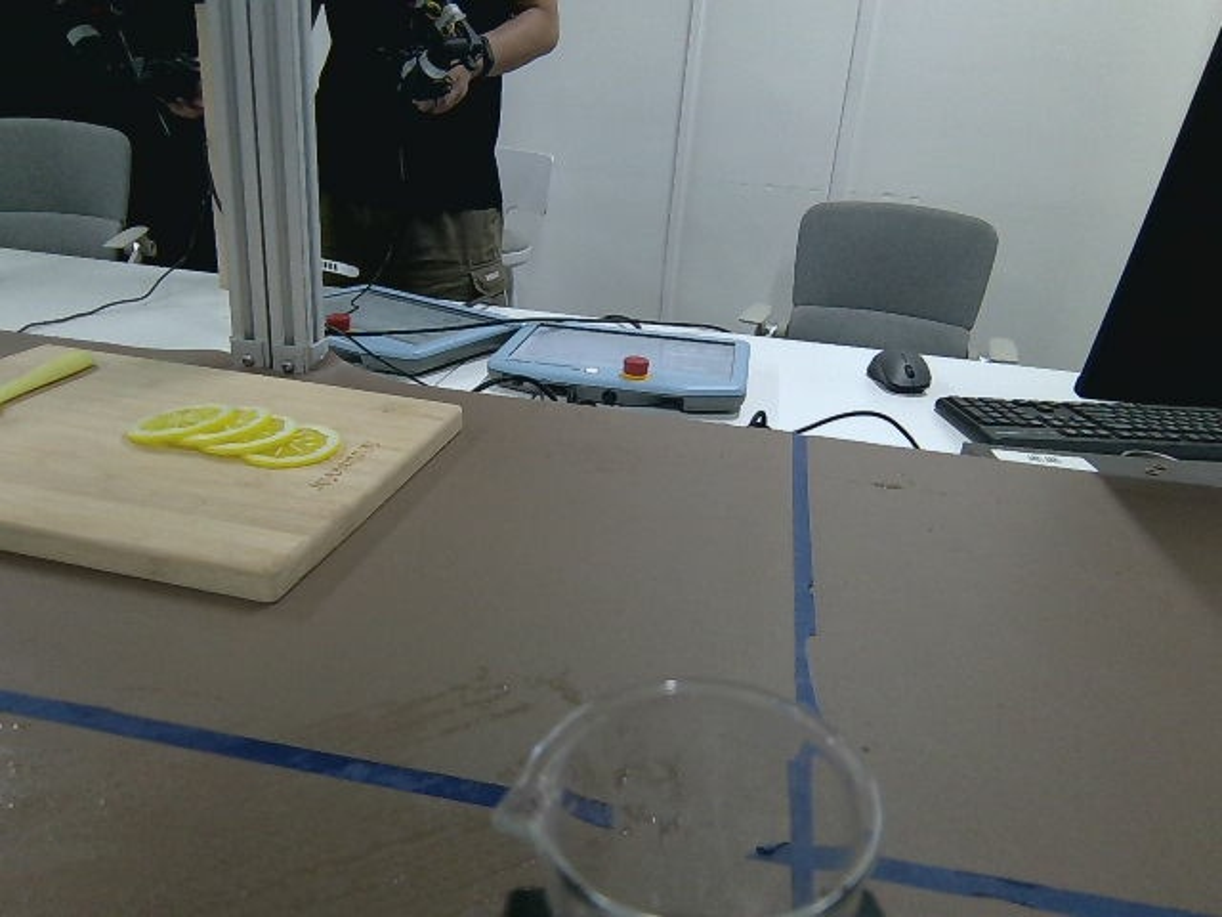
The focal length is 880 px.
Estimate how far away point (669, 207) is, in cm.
244.7
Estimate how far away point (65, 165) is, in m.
2.405
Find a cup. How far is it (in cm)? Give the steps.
Location: (684, 797)
Edge pixels: (503, 798), (879, 798)
Size in the image = 879 - 503 = 376 px
Actual size: about 13.1 cm
Depth = focal length * actual size / size in the image = 880 * 13.1 / 376 = 30.7 cm
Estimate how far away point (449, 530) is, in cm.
47.4
